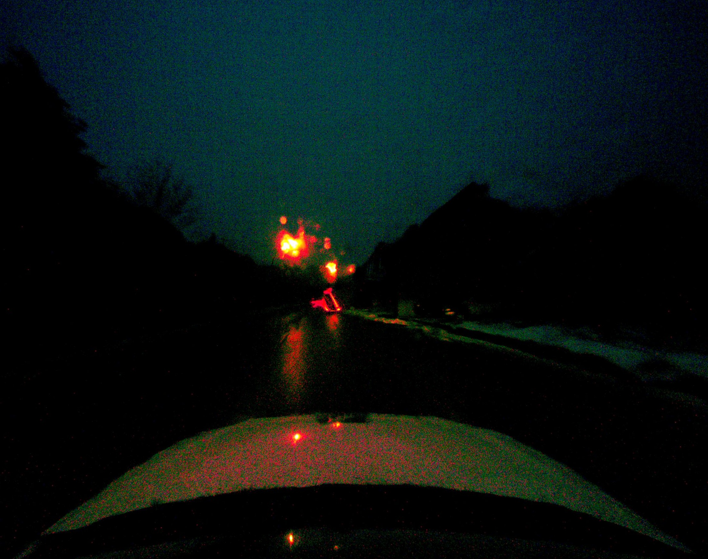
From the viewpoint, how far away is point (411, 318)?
67.0 ft

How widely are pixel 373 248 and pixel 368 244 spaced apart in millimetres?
935

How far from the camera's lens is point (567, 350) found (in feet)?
26.7

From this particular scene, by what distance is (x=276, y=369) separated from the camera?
6631 mm

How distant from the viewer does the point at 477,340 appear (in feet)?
34.6

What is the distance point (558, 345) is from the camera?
870cm

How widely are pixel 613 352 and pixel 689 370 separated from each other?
5.02 feet

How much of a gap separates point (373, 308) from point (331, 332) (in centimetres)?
1716

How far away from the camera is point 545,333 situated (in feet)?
34.2

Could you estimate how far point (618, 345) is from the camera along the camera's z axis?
8.01m

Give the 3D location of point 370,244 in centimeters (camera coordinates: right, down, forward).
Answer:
(188, -401, 3656)

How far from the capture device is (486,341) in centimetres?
1006

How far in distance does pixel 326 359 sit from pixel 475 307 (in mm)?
12230

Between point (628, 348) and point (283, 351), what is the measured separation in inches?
339

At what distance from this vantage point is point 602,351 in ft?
24.7

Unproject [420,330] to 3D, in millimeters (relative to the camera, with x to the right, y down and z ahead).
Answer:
(2976, 2272, 14092)

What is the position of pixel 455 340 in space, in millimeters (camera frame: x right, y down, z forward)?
(3463, 2074, 10791)
